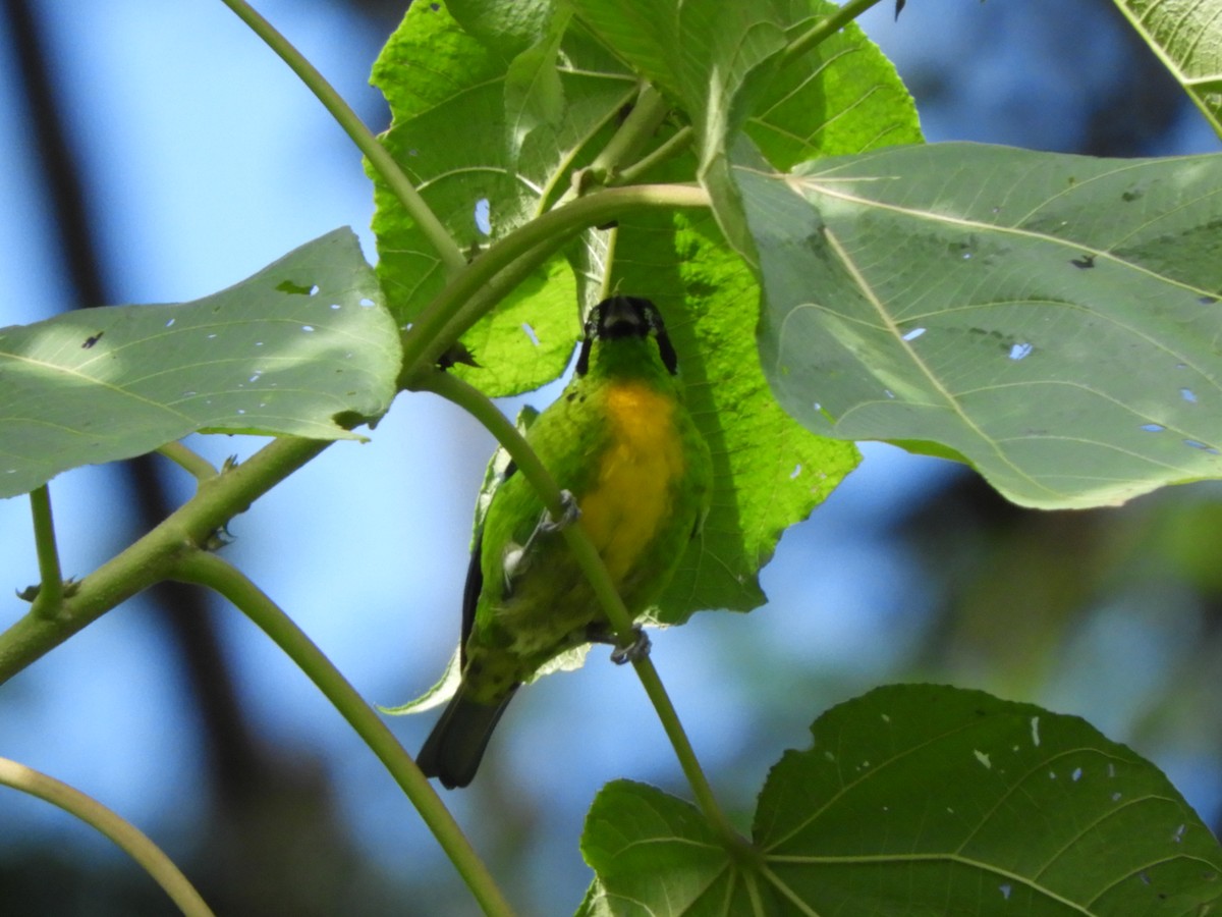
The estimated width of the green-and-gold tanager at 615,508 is 4.9 cm.
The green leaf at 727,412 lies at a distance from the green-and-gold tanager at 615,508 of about 4.1 cm.
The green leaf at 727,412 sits 46.5 cm from the camera.
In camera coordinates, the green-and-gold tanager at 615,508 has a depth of 48.6 cm.
